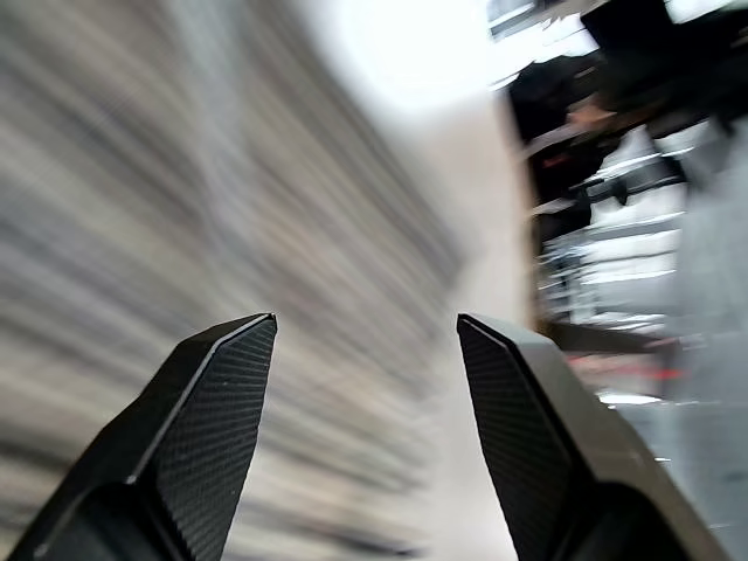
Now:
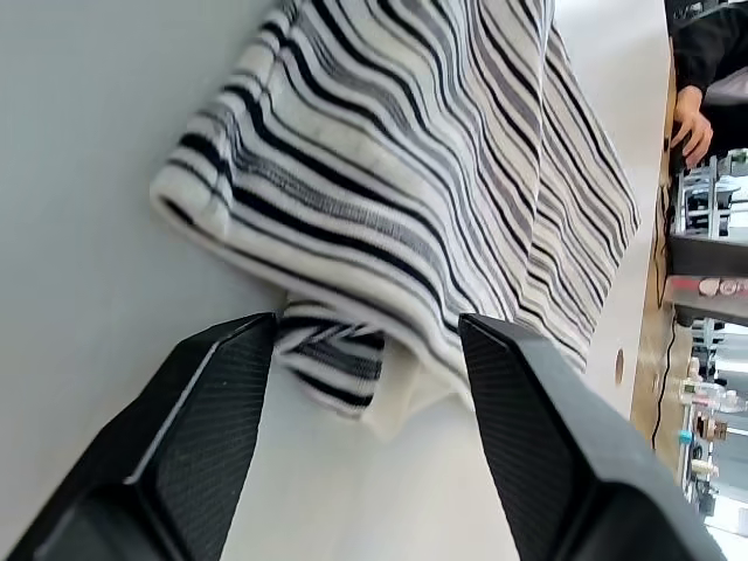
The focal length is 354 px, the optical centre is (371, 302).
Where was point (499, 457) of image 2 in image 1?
on the gripper
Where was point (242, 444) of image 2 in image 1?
on the gripper
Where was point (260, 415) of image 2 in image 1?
on the gripper
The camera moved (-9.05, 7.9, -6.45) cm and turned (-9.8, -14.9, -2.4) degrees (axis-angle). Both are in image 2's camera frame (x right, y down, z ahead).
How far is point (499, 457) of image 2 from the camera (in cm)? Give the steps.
Same point in image 1: it moves with the camera, so can't triangulate
Depth by eye ≈ 7.5 cm
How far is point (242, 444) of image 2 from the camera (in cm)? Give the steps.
Same point in image 1: it moves with the camera, so can't triangulate
Depth by eye ≈ 8.2 cm
